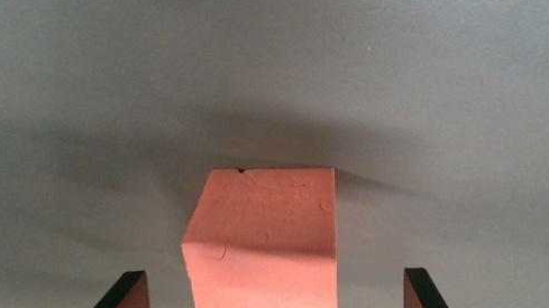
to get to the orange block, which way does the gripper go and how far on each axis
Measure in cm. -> left by 0.6; up by 1.6; back by 0.1
